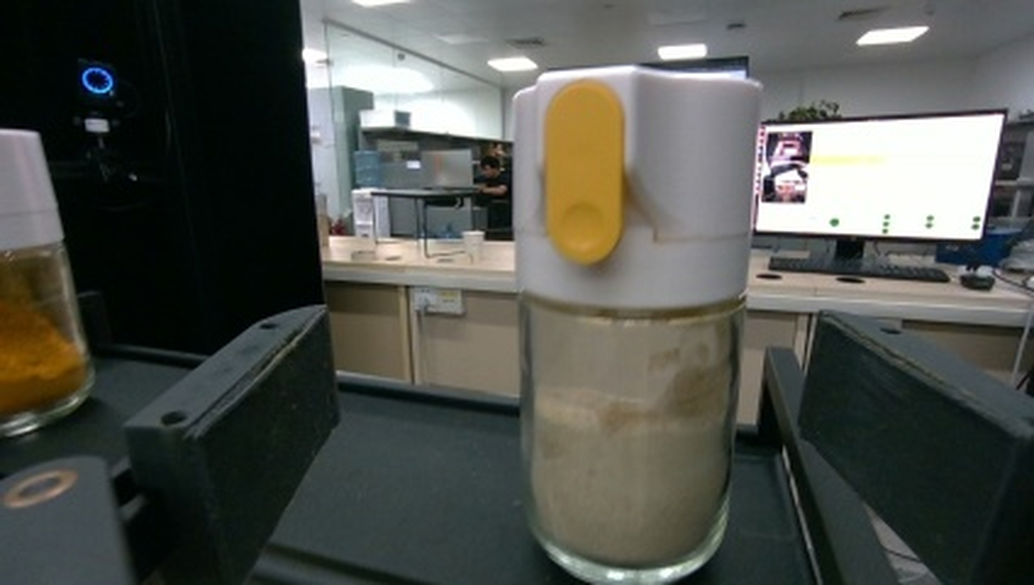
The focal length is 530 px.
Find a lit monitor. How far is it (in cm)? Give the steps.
Position in the image: (881, 174)
Edge pixels: (879, 118), (879, 235)
Size in the image = 235 - 118 = 117 px
Physical size ~ 32.8 cm
Depth = focal length * physical size / size in the image = 530 * 32.8 / 117 = 148.6 cm
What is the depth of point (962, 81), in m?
4.360
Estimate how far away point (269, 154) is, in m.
1.192
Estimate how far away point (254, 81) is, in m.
1.158
